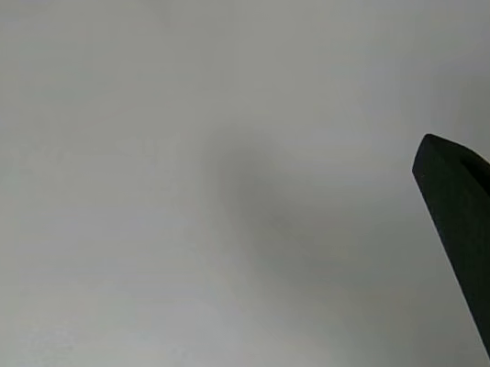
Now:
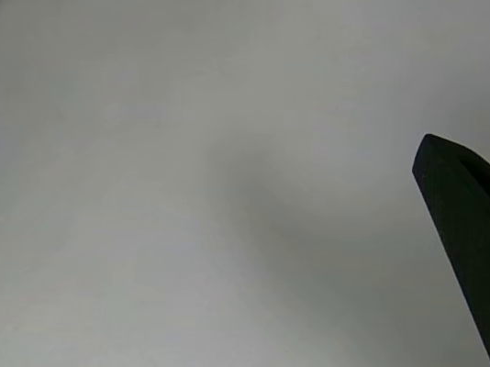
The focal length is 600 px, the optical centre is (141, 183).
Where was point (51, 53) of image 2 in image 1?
[28, 59]
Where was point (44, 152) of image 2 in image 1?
[21, 163]
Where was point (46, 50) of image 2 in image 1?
[22, 56]
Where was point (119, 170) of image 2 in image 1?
[99, 181]
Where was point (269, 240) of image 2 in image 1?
[253, 255]
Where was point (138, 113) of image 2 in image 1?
[117, 121]
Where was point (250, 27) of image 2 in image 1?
[233, 31]
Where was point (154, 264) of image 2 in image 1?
[135, 280]
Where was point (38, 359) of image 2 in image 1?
out of view
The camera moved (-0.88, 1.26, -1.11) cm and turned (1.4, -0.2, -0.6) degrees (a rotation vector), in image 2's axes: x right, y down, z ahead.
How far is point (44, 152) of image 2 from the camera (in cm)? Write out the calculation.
Same point in image 1: (21, 163)
Lens distortion: small
Corrected for the turn = (21, 163) rotated by (-1.4, 0.2, 0.6) degrees = (23, 176)
Shift in y = 176 - 152 = 24 px
Pixels from centre = 176 - 183 = -7 px
Depth = (focal length · move down - pixels from centre · move ahead) / shift = (600 · 1.26 - (-7) · (-1.11)) / 24 = (756 - 7.77) / 24 = 748.23 / 24 = 31.2 cm
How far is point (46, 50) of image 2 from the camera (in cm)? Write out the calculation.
Same point in image 1: (22, 56)
Lens distortion: small
Corrected for the turn = (22, 56) rotated by (-1.4, 0.2, 0.6) degrees = (26, 70)
Shift in x = 26 - 46 = -20 px
Pixels from centre = 26 - 141 = -115 px
Depth = (focal length · move right - pixels from centre · move ahead) / shift = (600 · (-0.88) - (-115) · (-1.11)) / (-20) = (-528 - 127.65) / (-20) = -655.65 / (-20) = 32.8 cm
